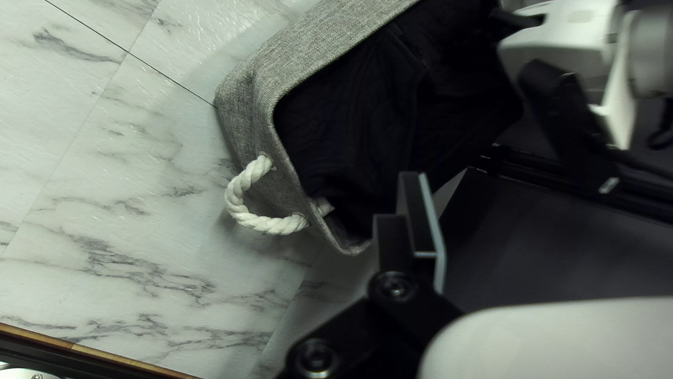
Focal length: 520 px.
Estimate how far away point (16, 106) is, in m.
0.45
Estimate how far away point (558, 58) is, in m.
0.46
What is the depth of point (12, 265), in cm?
47.9
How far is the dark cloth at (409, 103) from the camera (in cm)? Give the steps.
Physical span ≈ 16.8 cm
Endpoints: (365, 39), (458, 172)
Apparent span = sqrt((458 - 365)^2 + (172 - 39)^2) = 162 px
Distance from the camera = focal length * physical span / apparent span = 520 * 16.8 / 162 = 53.9 cm
